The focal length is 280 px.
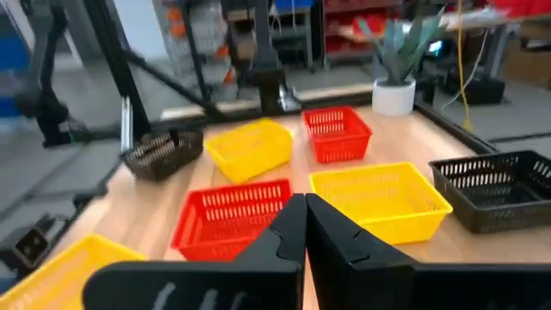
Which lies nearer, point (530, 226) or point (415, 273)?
point (415, 273)

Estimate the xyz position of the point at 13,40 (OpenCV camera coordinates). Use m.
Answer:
(-2.801, -1.226, 2.972)

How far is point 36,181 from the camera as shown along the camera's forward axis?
237.4cm

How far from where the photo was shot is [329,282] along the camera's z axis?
0.073m

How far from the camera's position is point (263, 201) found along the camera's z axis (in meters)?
0.399

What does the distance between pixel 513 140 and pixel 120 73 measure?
2.365m

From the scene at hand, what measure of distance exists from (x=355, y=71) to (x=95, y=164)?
329.4cm

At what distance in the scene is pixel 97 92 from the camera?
3.997 meters

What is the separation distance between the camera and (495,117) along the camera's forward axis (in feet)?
7.447

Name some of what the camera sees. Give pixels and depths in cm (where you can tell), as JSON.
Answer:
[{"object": "wooden table", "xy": [411, 138], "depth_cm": 56.0}, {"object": "red plastic mesh basket", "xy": [227, 216]}, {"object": "yellow plastic mesh basket", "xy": [379, 198]}]

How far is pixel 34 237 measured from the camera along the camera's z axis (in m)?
0.388

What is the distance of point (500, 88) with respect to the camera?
2445 millimetres

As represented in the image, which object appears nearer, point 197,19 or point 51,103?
point 51,103

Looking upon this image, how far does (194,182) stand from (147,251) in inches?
6.34

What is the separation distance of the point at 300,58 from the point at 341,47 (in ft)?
2.007

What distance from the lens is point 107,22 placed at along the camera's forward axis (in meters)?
0.627

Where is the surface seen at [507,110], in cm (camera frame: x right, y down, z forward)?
(193.3, -38.9, 235.7)

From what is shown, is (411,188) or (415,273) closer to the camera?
(415,273)
